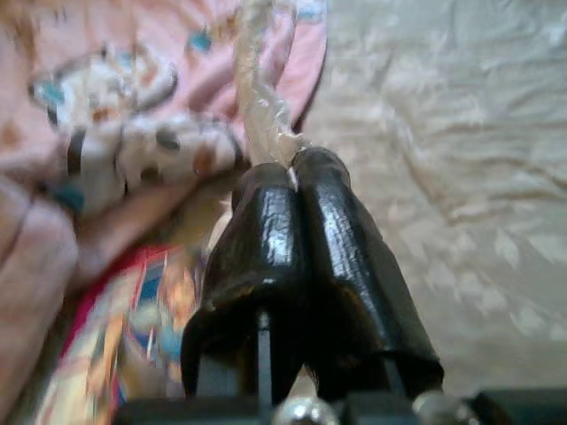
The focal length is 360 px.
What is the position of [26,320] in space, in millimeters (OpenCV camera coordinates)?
(-184, 78, 255)

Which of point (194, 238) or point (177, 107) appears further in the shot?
point (177, 107)

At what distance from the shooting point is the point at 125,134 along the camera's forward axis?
31.1cm

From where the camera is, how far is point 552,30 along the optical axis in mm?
547

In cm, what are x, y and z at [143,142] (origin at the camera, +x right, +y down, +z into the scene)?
(-12.4, -6.1, 31.5)

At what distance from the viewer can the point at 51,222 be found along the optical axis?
0.903 ft

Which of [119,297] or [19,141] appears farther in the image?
[19,141]

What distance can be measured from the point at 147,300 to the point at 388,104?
1.212 feet

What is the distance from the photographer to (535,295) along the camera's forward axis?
303 mm

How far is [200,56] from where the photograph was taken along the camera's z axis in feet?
1.711

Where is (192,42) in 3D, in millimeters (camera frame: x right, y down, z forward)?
(-139, -261, 545)

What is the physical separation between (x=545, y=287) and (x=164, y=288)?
330mm

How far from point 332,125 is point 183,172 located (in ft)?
0.664

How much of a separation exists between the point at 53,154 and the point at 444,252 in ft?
1.137

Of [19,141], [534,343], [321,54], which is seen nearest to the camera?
[534,343]

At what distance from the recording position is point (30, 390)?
26.9 centimetres

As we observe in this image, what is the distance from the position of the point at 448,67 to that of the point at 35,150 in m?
0.514

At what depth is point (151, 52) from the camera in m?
0.520

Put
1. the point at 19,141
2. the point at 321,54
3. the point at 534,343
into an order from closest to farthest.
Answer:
the point at 534,343 → the point at 19,141 → the point at 321,54

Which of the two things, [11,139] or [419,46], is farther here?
[419,46]

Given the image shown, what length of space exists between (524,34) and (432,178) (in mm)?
355

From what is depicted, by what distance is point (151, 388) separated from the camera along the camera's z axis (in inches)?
10.32

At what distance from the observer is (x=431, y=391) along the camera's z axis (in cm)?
6.4
